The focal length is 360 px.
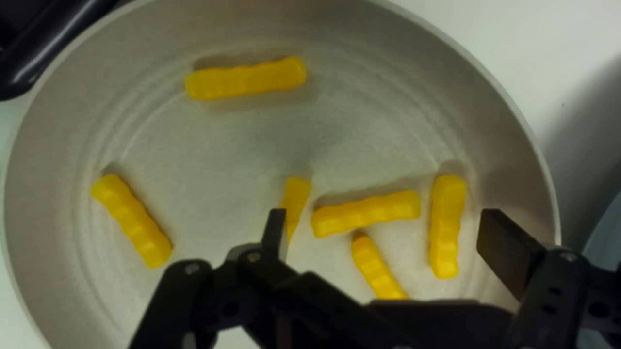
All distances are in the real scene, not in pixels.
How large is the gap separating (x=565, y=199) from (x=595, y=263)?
0.115ft

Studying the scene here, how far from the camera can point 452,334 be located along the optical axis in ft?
0.280

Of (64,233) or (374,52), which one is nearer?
(374,52)

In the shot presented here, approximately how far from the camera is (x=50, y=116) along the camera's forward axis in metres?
0.158

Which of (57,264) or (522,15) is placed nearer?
(522,15)

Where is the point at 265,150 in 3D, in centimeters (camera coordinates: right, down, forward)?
(-2.4, -1.2, 18.0)

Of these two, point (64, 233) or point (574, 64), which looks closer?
point (574, 64)

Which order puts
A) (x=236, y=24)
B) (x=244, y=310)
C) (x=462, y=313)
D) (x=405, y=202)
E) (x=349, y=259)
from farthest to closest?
(x=349, y=259) → (x=405, y=202) → (x=236, y=24) → (x=244, y=310) → (x=462, y=313)

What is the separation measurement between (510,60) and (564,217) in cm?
8.7

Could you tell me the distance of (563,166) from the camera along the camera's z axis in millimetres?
175

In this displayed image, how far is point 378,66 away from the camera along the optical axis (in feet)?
0.520

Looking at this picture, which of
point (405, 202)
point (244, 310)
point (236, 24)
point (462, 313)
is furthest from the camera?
point (405, 202)

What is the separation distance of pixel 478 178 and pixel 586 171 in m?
0.056

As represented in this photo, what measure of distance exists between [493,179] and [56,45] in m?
0.197

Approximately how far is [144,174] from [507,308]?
196 millimetres

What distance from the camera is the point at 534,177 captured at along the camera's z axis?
145 mm

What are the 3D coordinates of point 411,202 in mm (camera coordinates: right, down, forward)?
(48, 13, 175)

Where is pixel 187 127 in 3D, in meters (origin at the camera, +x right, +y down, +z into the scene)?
(-0.062, -0.024, 0.177)

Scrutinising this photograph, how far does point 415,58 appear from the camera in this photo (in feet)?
0.483

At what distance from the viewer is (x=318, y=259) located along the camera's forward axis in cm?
19.7

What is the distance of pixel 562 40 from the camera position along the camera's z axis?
15.7 centimetres

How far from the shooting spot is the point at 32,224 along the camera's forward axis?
0.181m
